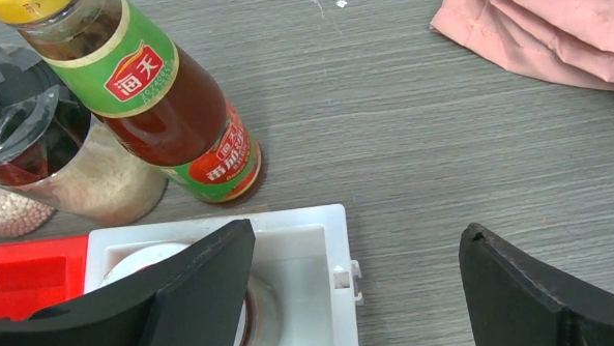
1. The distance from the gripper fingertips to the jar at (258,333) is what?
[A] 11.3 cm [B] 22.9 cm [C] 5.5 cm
A
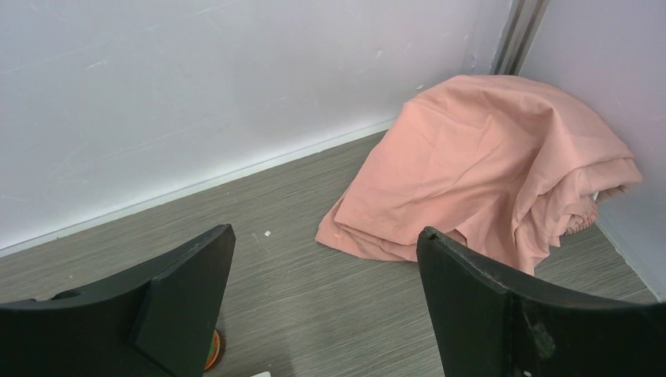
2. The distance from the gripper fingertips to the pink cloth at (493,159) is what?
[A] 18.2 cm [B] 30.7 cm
B
